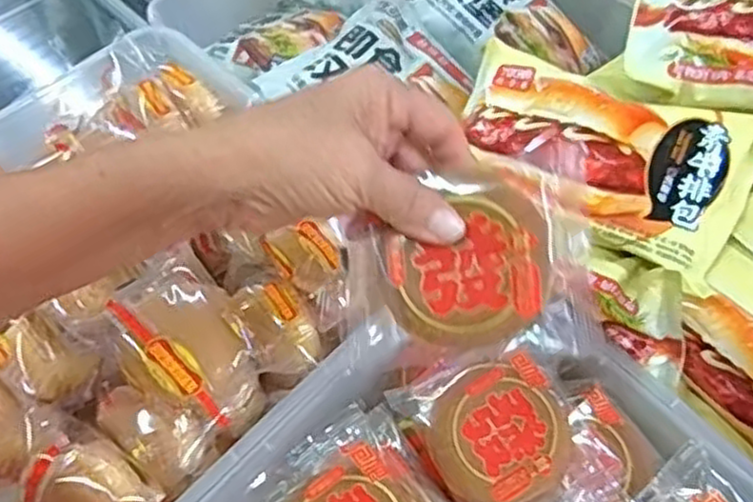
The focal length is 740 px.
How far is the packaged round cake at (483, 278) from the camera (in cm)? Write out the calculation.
Endpoints: (348, 265), (585, 265)
Real span ≈ 10.2 cm
Span in the image = 585 − 348 = 237 px
Depth = focal length × real span ÷ span in the image = 740 × 10.2 ÷ 237 = 31.8 cm
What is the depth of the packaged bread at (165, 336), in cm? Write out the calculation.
Endpoints: (131, 282), (250, 426)
Real span ≈ 9.7 cm
Span in the image = √((250 − 131)² + (426 − 282)²) = 187 px
Depth = focal length × real span ÷ span in the image = 740 × 9.7 ÷ 187 = 38.4 cm
